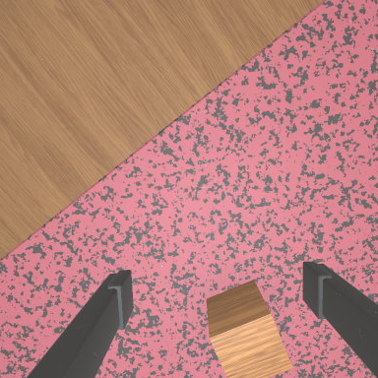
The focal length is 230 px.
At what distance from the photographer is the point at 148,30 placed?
0.825m

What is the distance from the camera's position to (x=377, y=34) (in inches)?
7.43

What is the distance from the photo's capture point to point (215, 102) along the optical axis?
0.656 feet

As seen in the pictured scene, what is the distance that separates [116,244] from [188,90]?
29.73 inches

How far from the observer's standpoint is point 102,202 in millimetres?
214

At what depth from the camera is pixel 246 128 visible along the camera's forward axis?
202 millimetres

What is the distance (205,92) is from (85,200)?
0.746 metres

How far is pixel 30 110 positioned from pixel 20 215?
0.396 metres

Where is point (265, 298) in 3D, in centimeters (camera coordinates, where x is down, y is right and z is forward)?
(10.8, 7.5, 22.1)

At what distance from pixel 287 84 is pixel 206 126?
7.9 centimetres

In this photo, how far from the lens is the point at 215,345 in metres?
0.174

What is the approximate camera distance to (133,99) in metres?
0.856

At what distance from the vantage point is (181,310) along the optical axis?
225 mm

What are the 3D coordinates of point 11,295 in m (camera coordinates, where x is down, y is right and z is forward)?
(0.101, -0.167, 0.228)

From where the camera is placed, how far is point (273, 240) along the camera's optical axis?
0.214 meters

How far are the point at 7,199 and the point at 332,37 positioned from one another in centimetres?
110.1

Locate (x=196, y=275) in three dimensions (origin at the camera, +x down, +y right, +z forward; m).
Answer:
(0.083, 0.008, 0.220)
